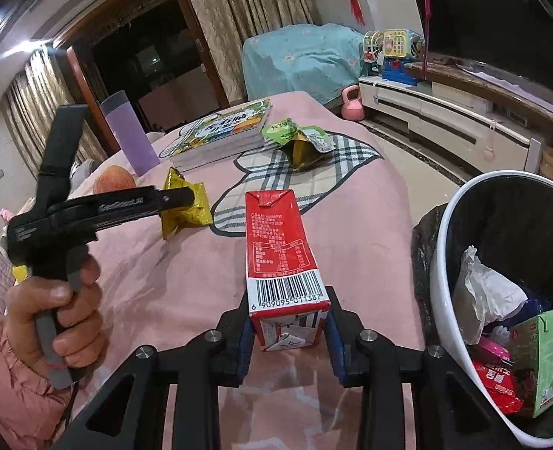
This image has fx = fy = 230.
Could you tell me how far apart the spot at (247, 321) and the spot at (137, 268) really are, in cm? Roughly is fine. Answer: 19
If I'm looking through this camera, how far away is the spot at (241, 260), in cm? Roughly is fine. Answer: 18
If you stretched a string from the spot at (376, 160) straight to the spot at (144, 83), how long would it be, in cm? Roughly is fine. Answer: 392
So how far is the spot at (145, 147) from the spot at (241, 260), in cm? Roughly is fine. Answer: 41
Given 20 cm, is the spot at (145, 147) nearer the camera than that? (yes/no) Answer: No.
